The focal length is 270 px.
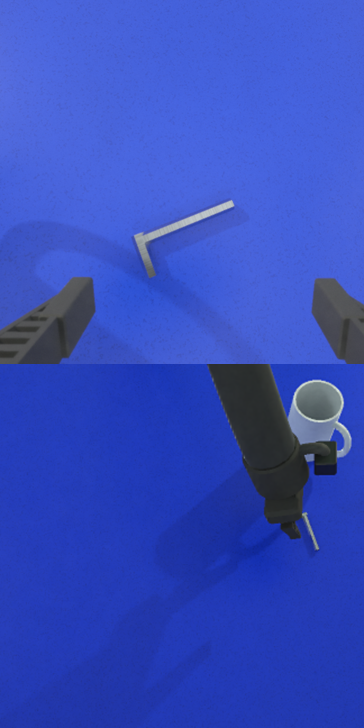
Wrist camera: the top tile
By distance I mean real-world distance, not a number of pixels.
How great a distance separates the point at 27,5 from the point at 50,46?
0.105 feet

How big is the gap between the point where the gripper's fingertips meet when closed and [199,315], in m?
0.068

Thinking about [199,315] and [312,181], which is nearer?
[199,315]

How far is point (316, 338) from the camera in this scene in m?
0.160

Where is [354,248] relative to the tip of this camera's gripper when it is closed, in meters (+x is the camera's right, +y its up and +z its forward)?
(0.108, -0.004, 0.077)

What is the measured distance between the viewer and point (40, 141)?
16.7 cm

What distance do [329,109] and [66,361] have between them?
22.8cm

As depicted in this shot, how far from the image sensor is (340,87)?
20.1 centimetres

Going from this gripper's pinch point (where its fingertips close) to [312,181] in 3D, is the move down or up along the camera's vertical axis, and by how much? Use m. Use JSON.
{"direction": "up", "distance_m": 0.041}

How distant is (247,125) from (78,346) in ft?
0.535

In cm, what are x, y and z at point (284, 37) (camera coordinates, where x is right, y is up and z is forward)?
(7.9, 11.1, 20.4)

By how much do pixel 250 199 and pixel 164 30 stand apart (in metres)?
0.131

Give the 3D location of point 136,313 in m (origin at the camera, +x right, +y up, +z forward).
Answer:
(-0.025, -0.072, 0.153)

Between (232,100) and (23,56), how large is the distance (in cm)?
13.4

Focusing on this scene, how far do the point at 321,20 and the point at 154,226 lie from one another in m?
0.208

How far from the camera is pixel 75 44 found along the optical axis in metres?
0.183

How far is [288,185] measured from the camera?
0.179 meters

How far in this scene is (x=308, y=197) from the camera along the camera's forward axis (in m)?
0.178

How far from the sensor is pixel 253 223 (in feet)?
0.560

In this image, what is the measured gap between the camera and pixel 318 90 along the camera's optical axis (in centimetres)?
19.7

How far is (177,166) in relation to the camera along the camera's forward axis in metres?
0.173

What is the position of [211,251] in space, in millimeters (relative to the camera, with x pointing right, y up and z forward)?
(19, -42, 164)
